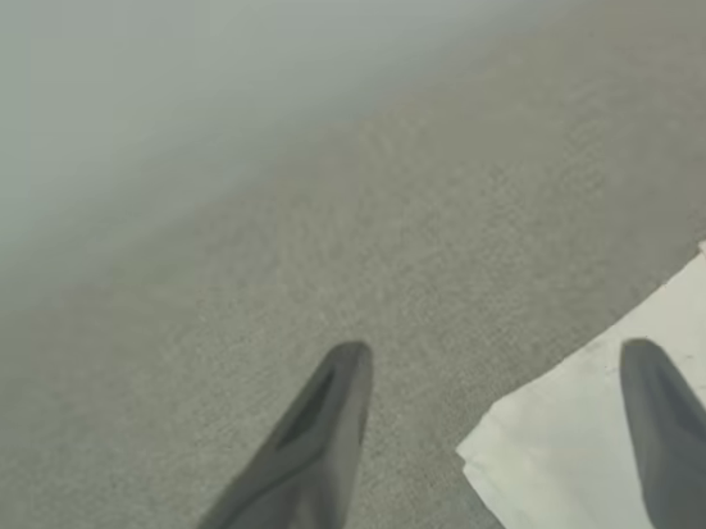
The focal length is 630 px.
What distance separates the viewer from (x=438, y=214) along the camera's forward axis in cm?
27.5

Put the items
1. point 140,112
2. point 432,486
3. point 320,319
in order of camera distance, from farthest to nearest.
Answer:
point 140,112, point 320,319, point 432,486

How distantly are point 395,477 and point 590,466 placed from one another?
6.9cm

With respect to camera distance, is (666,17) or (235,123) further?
(235,123)

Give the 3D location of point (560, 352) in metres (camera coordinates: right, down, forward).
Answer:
(0.075, 0.032, 0.221)

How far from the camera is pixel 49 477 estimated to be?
0.902 feet

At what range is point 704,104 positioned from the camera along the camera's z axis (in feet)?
0.847

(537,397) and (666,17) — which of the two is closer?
(537,397)

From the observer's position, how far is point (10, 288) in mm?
355

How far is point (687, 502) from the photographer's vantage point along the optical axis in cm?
6.6

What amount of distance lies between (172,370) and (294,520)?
0.213m

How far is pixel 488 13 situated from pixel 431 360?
1.206 ft

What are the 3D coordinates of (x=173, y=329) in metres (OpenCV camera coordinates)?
(-0.074, 0.029, 0.293)

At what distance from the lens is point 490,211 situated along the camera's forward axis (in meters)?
0.266

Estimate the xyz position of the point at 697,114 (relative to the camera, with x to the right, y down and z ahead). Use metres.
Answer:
(0.151, -0.069, 0.256)

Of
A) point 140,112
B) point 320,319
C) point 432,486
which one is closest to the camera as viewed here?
point 432,486

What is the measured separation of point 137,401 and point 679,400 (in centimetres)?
24.2

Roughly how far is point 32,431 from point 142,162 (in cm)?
26.5

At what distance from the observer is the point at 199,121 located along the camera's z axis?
50.8cm

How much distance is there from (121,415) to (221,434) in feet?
0.156

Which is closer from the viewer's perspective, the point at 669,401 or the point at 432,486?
the point at 669,401

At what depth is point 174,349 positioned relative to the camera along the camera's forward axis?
286 millimetres

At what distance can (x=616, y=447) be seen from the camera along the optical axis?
19.6 centimetres
